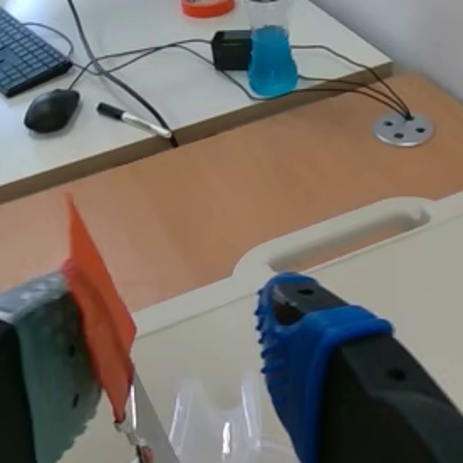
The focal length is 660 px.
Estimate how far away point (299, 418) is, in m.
0.094
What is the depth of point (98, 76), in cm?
97.4
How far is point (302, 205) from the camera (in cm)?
74.8
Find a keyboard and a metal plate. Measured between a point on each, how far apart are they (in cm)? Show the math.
Keyboard: pixel (9, 54), depth ≈ 102.7 cm
Metal plate: pixel (393, 130), depth ≈ 83.0 cm
Gap across the image ≈ 58.2 cm
Depth gap = 102.7 - 83.0 = 19.7 cm
Total distance = sqrt(gap across the image^2 + depth gap^2) = sqrt(58.2^2 + 19.7^2) = 61.4 cm
